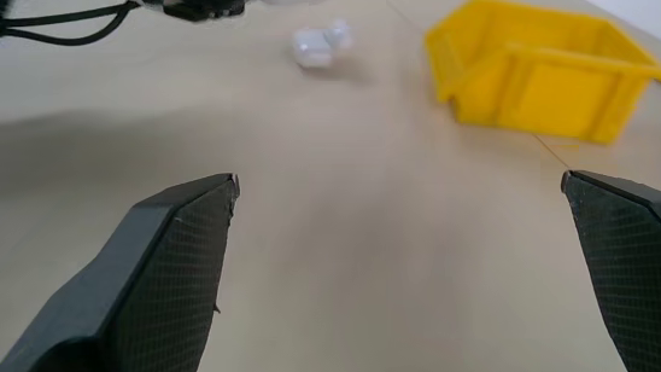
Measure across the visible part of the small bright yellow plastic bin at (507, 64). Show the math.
True span ≈ 19.8 cm
Edges: (427, 53), (647, 85)
Span in pixels = sqrt((647 - 427)^2 + (85 - 53)^2) = 222 px
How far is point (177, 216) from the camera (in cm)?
7.2
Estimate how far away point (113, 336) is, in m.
0.06
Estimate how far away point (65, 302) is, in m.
0.06
